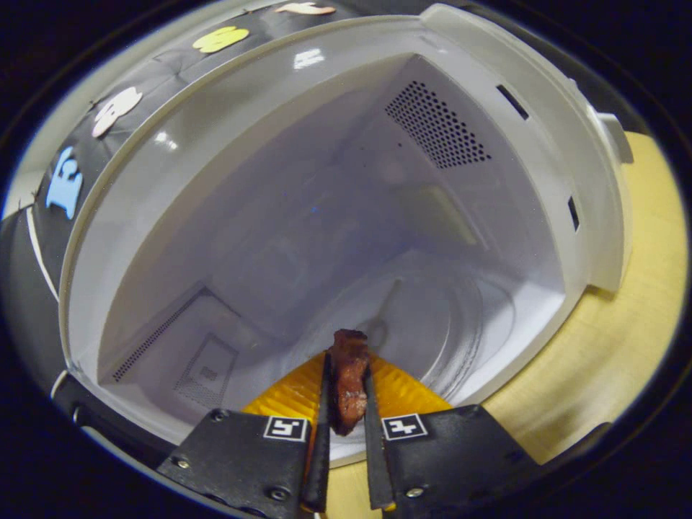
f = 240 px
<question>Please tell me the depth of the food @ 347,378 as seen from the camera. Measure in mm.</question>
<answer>94 millimetres</answer>
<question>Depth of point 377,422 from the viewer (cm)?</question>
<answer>6.3 centimetres</answer>
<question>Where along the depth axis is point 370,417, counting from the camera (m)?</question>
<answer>0.067 metres</answer>
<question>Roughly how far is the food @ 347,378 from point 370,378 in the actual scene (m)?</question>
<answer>0.012 metres</answer>
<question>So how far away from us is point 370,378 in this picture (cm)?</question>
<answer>9.8 centimetres</answer>
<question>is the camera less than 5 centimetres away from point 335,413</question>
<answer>No</answer>
